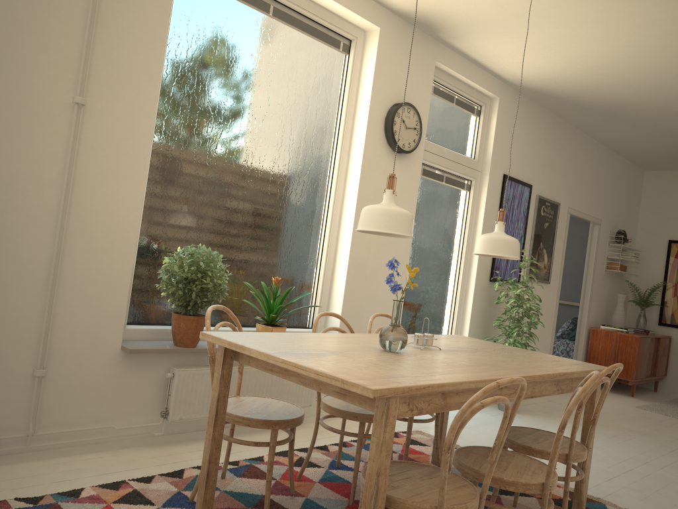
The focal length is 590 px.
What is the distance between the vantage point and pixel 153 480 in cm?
263

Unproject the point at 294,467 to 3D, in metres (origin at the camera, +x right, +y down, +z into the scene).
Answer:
(-0.23, 1.12, 3.03)

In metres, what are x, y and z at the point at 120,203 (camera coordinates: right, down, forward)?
(-1.07, -0.23, 2.89)

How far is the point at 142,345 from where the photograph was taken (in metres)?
3.02

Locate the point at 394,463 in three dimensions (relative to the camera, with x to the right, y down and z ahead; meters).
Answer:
(0.20, 0.75, 2.06)

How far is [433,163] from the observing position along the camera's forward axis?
480 centimetres

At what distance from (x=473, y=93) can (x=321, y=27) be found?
5.72 ft

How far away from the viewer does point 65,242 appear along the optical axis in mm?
2720

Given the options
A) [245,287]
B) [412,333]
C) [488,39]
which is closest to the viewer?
[245,287]

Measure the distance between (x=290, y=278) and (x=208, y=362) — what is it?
865mm

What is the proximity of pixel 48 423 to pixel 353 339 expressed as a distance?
1.48 m

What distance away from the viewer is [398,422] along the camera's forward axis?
14.0 feet

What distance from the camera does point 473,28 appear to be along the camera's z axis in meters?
4.24

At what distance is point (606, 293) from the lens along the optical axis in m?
7.45

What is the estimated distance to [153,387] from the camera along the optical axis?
310cm

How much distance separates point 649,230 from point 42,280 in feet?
25.1

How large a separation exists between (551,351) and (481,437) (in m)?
2.66

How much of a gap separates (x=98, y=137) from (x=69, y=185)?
0.90 ft

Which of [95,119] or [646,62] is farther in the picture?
[646,62]

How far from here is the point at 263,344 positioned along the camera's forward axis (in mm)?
2143

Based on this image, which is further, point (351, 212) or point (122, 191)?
point (351, 212)

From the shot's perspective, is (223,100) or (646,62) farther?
(646,62)

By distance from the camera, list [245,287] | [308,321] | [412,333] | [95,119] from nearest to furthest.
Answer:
[95,119] → [245,287] → [308,321] → [412,333]
